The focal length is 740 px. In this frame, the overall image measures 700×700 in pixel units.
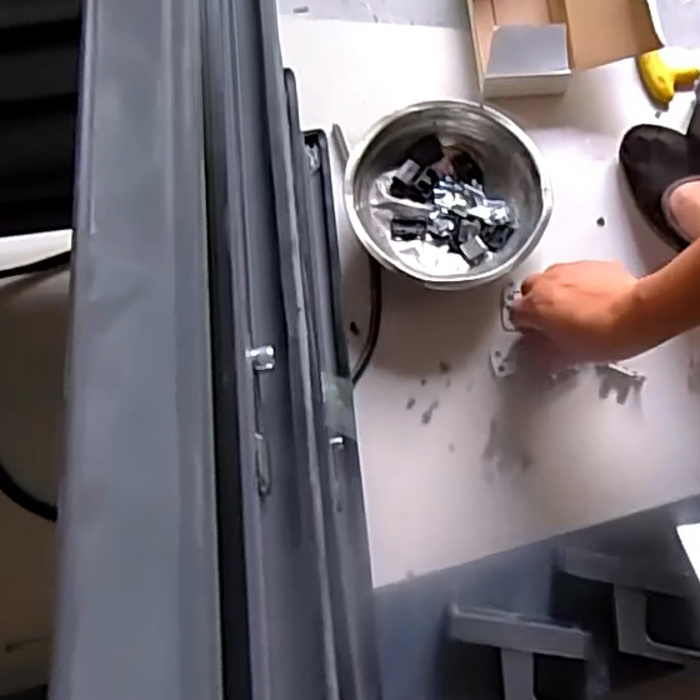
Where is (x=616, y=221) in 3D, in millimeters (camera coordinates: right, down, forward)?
(257, -123, 675)

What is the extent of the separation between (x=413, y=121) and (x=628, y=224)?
23.0 centimetres

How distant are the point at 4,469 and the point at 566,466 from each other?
466mm

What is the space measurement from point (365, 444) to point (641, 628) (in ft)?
0.81

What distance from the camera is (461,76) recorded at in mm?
811

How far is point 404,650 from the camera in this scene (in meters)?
0.55

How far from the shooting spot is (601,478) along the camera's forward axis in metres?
0.64

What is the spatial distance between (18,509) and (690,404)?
0.57 metres

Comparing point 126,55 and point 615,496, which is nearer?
point 126,55

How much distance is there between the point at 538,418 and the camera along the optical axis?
0.65m

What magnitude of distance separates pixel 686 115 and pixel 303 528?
0.62 m

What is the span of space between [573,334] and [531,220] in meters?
0.17

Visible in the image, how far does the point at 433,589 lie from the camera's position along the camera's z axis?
21.77 inches

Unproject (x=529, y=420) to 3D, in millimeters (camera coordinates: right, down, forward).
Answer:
(157, 56, 648)

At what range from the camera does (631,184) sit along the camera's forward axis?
654mm

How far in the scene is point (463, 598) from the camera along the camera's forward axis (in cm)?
54.9

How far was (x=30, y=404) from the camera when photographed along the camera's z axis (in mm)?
691

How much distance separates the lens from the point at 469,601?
54.9 centimetres

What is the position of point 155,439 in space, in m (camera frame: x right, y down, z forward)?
(-0.052, 0.022, 0.226)
